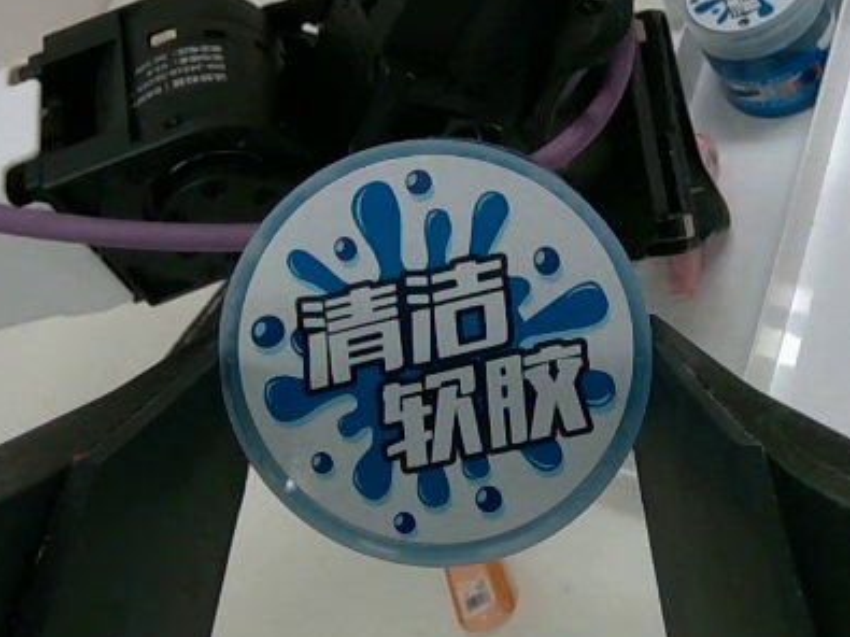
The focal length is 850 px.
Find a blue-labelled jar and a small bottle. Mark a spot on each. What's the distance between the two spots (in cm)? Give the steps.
Blue-labelled jar: at (758, 3), depth ≈ 38.4 cm
Small bottle: at (480, 586), depth ≈ 39.5 cm
Gap in the image plane ≈ 29.7 cm
Depth gap = 39.5 − 38.4 = 1.1 cm
Straight-line distance = √(gap in the image plane² + depth gap²) = √(29.7² + 1.1²) = 29.7 cm
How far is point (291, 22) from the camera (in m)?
0.274
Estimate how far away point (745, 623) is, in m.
0.083
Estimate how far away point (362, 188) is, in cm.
12.4
